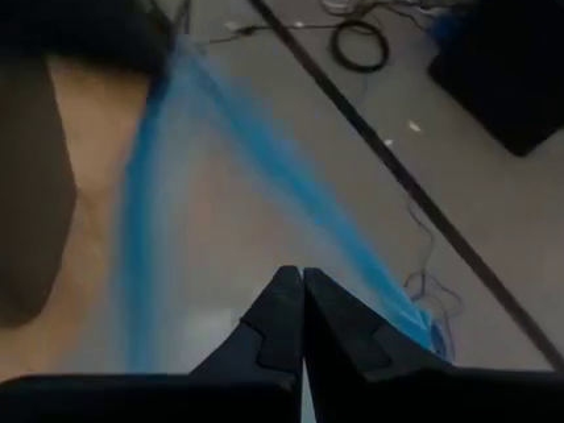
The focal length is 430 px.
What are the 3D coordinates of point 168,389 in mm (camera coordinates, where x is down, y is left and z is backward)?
(15, 9, -34)

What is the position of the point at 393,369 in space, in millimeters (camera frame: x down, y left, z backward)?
(22, -15, -58)

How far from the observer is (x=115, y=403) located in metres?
0.03

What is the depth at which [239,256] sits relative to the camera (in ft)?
1.90

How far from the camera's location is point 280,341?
0.07 m

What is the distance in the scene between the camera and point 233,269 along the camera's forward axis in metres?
0.56

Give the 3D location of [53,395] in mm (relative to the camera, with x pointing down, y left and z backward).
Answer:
(15, 19, -33)

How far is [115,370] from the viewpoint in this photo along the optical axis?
459 millimetres

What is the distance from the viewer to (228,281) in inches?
21.80

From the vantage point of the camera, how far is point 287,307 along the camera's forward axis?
0.08m

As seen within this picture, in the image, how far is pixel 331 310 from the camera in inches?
3.02

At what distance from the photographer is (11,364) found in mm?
433
